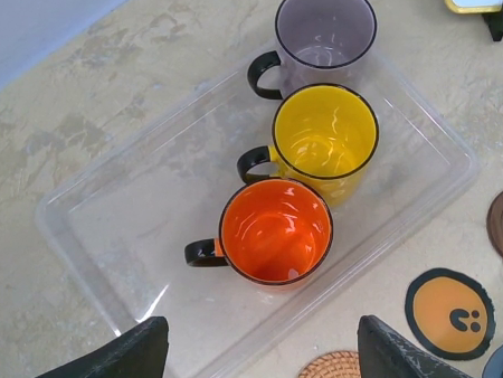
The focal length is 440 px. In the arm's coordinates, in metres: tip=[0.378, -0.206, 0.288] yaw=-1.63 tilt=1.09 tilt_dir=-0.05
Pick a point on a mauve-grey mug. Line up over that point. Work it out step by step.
Mauve-grey mug: pixel (326, 22)
Going straight down, the gripper lands at: (282, 353)
Gap right in the image ≈ 0.047 m
Gap up in the image ≈ 0.313 m
Image right, in the arm's axes = (cos(yaw), sin(yaw)) = (cos(-1.63), sin(-1.63)) = (-0.059, -0.998)
Image up, in the arm's axes = (-sin(yaw), cos(yaw)) = (0.998, -0.059)
Move = gap right × image right + gap up × image up = 0.047 × (-0.059, -0.998) + 0.313 × (0.998, -0.059) = (0.310, -0.065) m
New position = tip + move = (0.378, -0.206) + (0.310, -0.065) = (0.688, -0.271) m
Distance to move = √(0.310² + (-0.065)²) = 0.317 m
Lined up to begin with (within 0.02 m)? 0.317 ≥ 0.02, so no
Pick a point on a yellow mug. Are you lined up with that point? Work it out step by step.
Yellow mug: pixel (326, 131)
Going straight down, the gripper lands at: (282, 353)
Gap right in the image ≈ 0.045 m
Gap up in the image ≈ 0.209 m
Image right, in the arm's axes = (cos(yaw), sin(yaw)) = (cos(-1.63), sin(-1.63)) = (-0.059, -0.998)
Image up, in the arm's axes = (-sin(yaw), cos(yaw)) = (0.998, -0.059)
Move = gap right × image right + gap up × image up = 0.045 × (-0.059, -0.998) + 0.209 × (0.998, -0.059) = (0.206, -0.057) m
New position = tip + move = (0.378, -0.206) + (0.206, -0.057) = (0.584, -0.263) m
Distance to move = √(0.206² + (-0.057)²) = 0.214 m
Lined up (within 0.02 m)? 0.214 ≥ 0.02, so no
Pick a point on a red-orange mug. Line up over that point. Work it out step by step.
Red-orange mug: pixel (274, 238)
Going straight down, the gripper lands at: (282, 353)
Gap right in the image ≈ -0.006 m
Gap up in the image ≈ 0.106 m
Image right, in the arm's axes = (cos(yaw), sin(yaw)) = (cos(-1.63), sin(-1.63)) = (-0.059, -0.998)
Image up, in the arm's axes = (-sin(yaw), cos(yaw)) = (0.998, -0.059)
Move = gap right × image right + gap up × image up = -0.006 × (-0.059, -0.998) + 0.106 × (0.998, -0.059) = (0.106, 0.000) m
New position = tip + move = (0.378, -0.206) + (0.106, 0.000) = (0.484, -0.206) m
Distance to move = √(0.106² + 0.000²) = 0.106 m
Lined up to begin with (within 0.02 m)? 0.106 ≥ 0.02, so no
